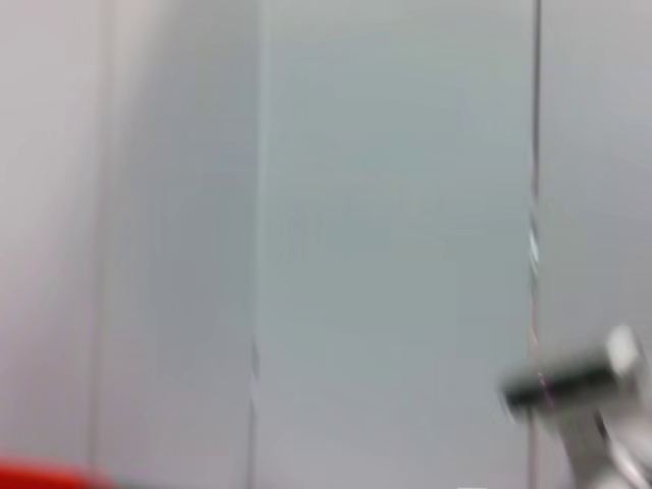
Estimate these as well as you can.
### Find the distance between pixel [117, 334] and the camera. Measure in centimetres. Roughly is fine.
The camera is separated from pixel [117, 334] by 59 centimetres.

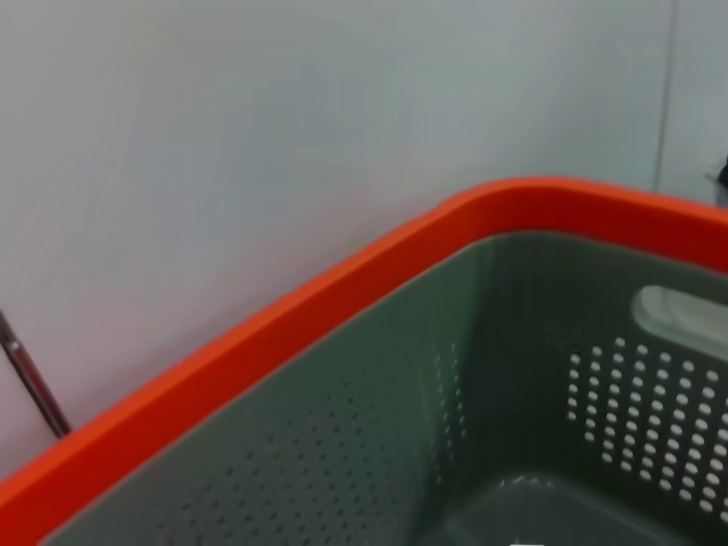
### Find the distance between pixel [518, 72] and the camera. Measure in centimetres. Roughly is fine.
The camera is separated from pixel [518, 72] by 34 centimetres.

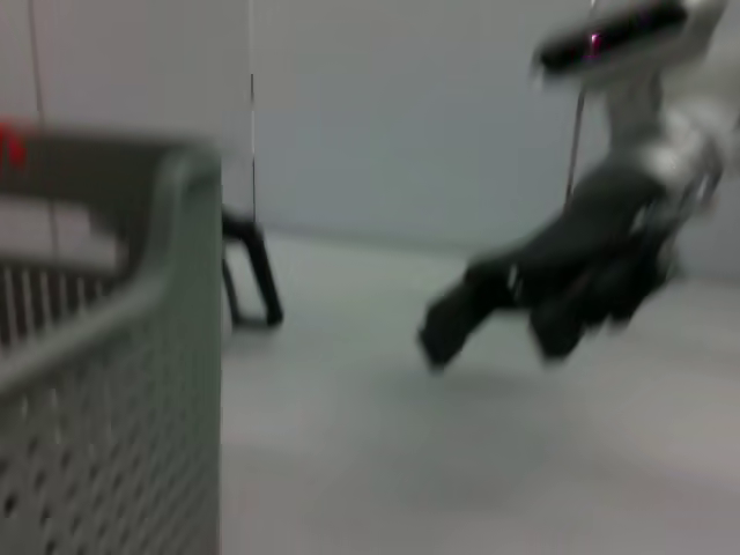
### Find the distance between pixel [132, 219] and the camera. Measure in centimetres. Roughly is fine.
The camera is separated from pixel [132, 219] by 31 centimetres.

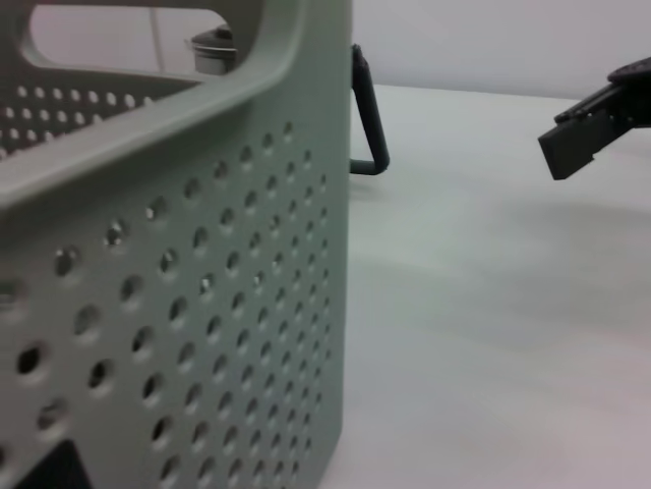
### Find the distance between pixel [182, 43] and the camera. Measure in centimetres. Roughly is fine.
The camera is separated from pixel [182, 43] by 50 centimetres.

